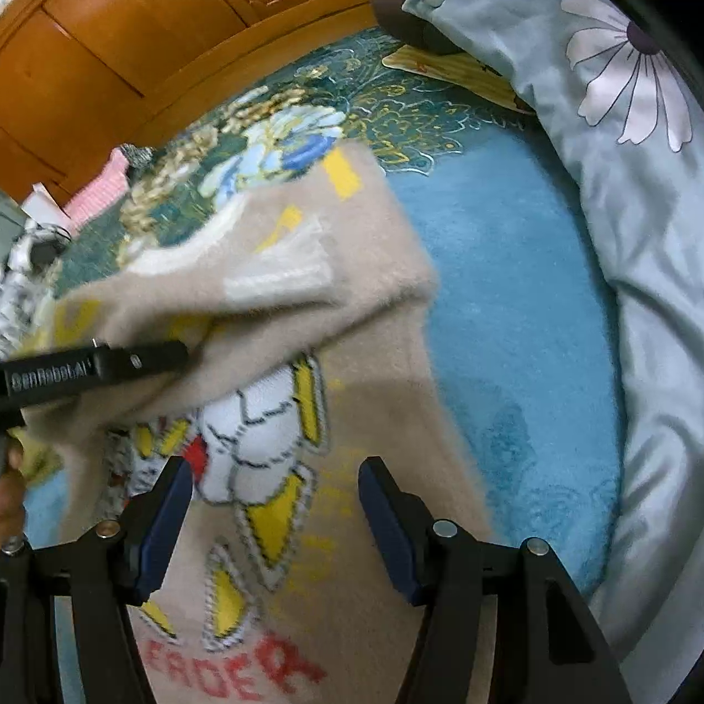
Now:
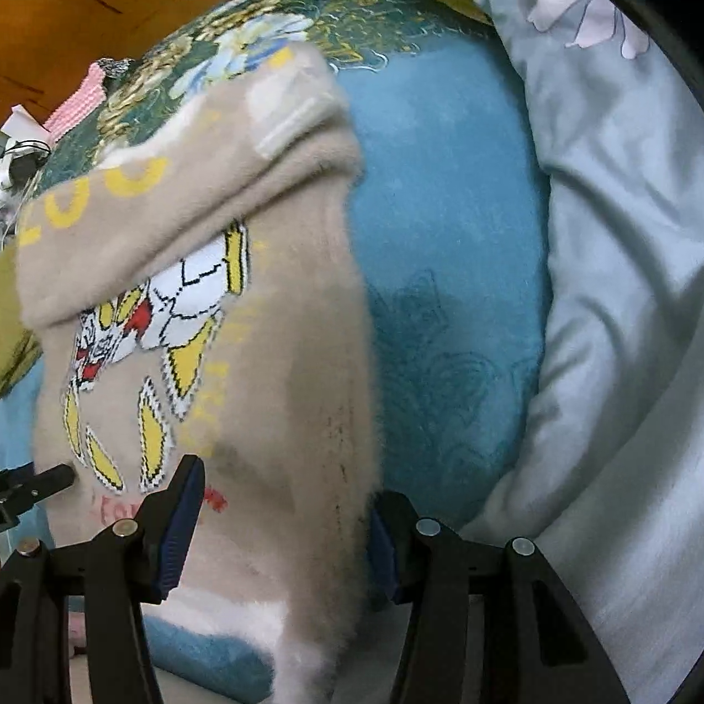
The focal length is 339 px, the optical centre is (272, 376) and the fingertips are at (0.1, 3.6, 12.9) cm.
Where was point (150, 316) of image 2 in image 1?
[206, 457]
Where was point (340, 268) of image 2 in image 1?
[429, 412]
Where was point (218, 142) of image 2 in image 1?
[272, 257]
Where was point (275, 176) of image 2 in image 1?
[349, 305]
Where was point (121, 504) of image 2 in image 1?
[178, 655]
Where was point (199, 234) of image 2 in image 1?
[257, 364]
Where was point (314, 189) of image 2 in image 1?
[392, 320]
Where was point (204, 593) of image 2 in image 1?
out of view
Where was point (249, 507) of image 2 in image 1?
[352, 680]
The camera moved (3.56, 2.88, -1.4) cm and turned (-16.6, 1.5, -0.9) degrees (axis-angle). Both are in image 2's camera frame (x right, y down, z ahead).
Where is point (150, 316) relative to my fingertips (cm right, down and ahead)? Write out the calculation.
Match in image 1: (206, 457)
Lens distortion: too large to triangulate
Depth ~ 20.6 cm
Right of the camera ~ -7.9 cm
Down from the camera ~ -3.8 cm
Offset = (right, down, depth) - fingertips = (-7.9, -3.8, 20.6) - (0.1, 3.6, 12.9) = (-8.0, -7.4, 7.7) cm
Between the fingers? no
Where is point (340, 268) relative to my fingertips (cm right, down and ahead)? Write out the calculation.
Match in image 1: (429, 412)
Lens distortion: too large to triangulate
Depth ~ 15.8 cm
Right of the camera ~ 3.3 cm
Down from the camera ~ -5.3 cm
Offset = (right, down, depth) - fingertips = (3.3, -5.3, 15.8) - (0.1, 3.6, 12.9) = (3.2, -8.9, 2.9) cm
Between the fingers? no
